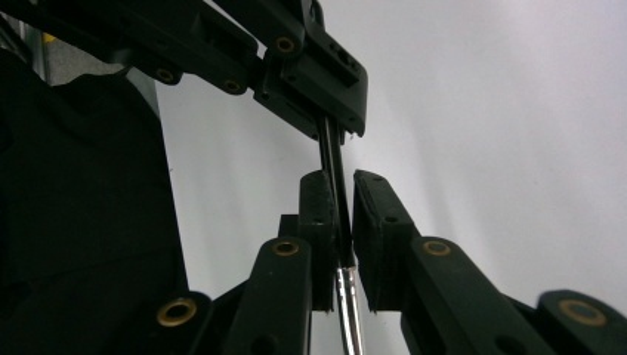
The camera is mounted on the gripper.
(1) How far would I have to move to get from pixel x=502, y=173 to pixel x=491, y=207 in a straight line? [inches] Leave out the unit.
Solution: 0.7
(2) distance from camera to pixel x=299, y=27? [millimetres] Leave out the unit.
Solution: 89
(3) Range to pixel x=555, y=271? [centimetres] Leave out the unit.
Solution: 15.0
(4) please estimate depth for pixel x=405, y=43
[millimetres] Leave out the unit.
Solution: 181
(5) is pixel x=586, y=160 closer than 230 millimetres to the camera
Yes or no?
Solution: yes
